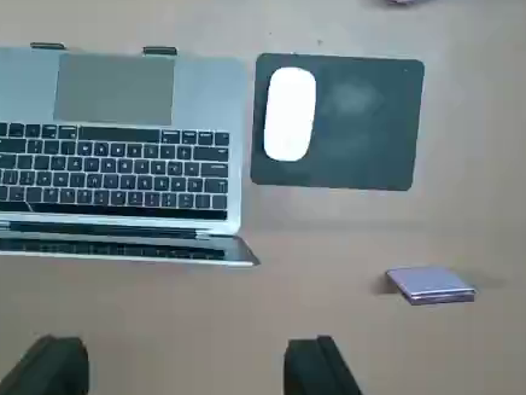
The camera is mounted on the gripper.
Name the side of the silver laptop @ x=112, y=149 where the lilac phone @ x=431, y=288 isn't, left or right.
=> Left
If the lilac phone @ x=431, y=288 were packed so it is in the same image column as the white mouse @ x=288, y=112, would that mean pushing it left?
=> Yes
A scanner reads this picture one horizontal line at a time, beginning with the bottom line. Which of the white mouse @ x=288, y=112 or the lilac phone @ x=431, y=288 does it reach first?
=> The lilac phone
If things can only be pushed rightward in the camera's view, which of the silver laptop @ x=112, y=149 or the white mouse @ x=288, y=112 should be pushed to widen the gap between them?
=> The white mouse
